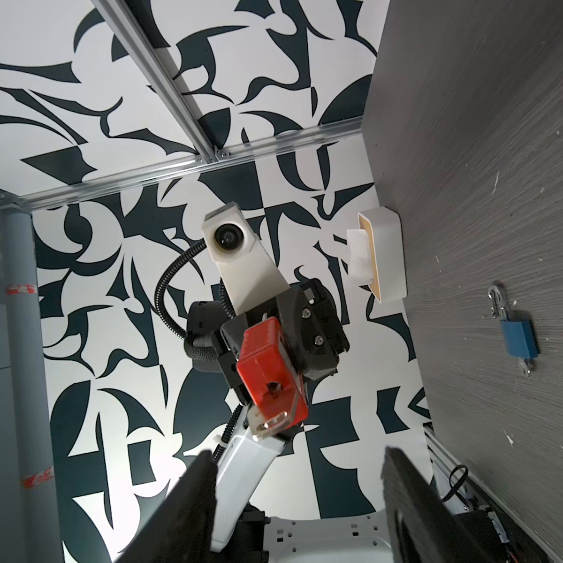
[request] Lateral offset, tool tip to the small padlock at <516, 329>? Tell me briefly.
[reply] Just about 21.9 centimeters right.
